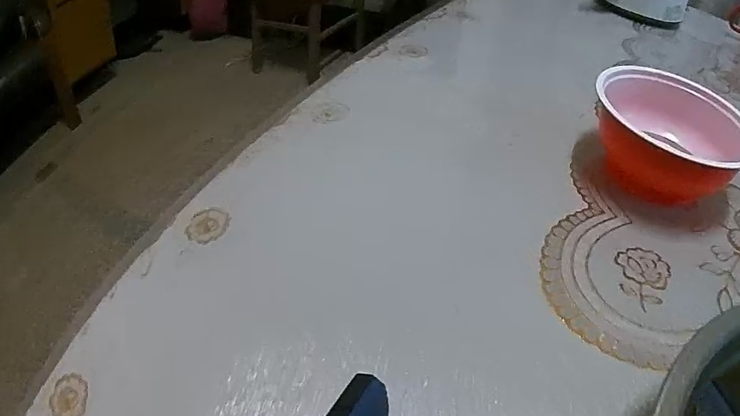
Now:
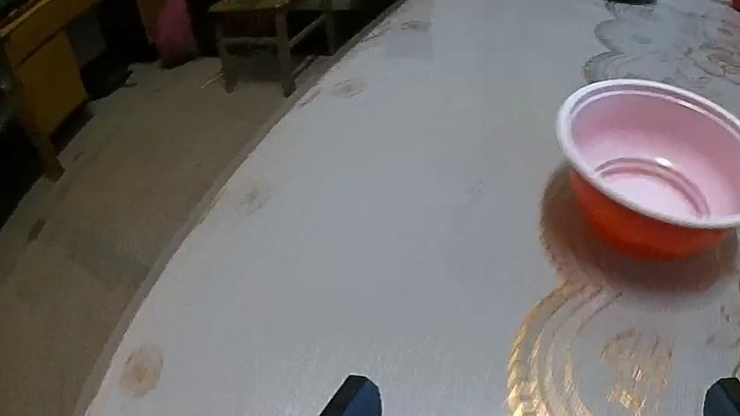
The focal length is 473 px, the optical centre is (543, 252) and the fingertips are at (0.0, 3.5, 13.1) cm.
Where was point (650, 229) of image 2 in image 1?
[661, 168]
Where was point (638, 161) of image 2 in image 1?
[652, 135]
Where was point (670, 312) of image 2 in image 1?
[671, 241]
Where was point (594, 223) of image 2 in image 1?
[614, 168]
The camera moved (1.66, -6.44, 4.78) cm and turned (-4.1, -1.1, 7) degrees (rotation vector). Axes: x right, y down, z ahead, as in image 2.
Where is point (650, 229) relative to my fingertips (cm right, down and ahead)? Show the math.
Same point in image 1: (661, 168)
Lens distortion: small
Without the rotation = (661, 168) rotated by (4.1, 1.1, -7) degrees = (659, 117)
Disparity in y = 117 - 229 = -112 px
Pixels from centre = 117 - 252 = -135 px
Depth = (focal length * move down - pixels from centre * move ahead) / disparity = (473 * (-6.44) - (-135) * 4.78) / (-112) = (-3046.12 - (-645.3)) / (-112) = -2400.82 / (-112) = 21.4 cm
Right of the camera = (x - centre x) * depth / focal length = (650 - 543) * 21.4 / 473 = 4.8 cm
Down from the camera = (y - centre y) * depth / focal length = (229 - 252) * 21.4 / 473 = -1.0 cm
From the fingertips = (right, down, depth) - fingertips = (4.8, -1.0, 21.4) - (0.0, 3.5, 13.1) = (4.8, -4.5, 8.3) cm
Between the fingers? no
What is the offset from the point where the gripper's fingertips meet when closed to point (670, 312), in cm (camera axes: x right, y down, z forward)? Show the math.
Same point in image 1: (671, 241)
Lens distortion: small
Without the rotation = (671, 241) rotated by (4.1, 1.1, -7) degrees = (677, 191)
Disparity in y = 191 - 312 = -121 px
Pixels from centre = 191 - 252 = -61 px
Depth = (focal length * move down - pixels from centre * move ahead) / disparity = (473 * (-6.44) - (-61) * 4.78) / (-121) = (-3046.12 - (-291.58)) / (-121) = -2754.54 / (-121) = 22.8 cm
Right of the camera: about 6.3 cm
Down from the camera: about 3.0 cm
From the fingertips = (right, down, depth) - fingertips = (6.3, 3.0, 22.8) - (0.0, 3.5, 13.1) = (6.3, -0.5, 9.7) cm
Between the fingers? no
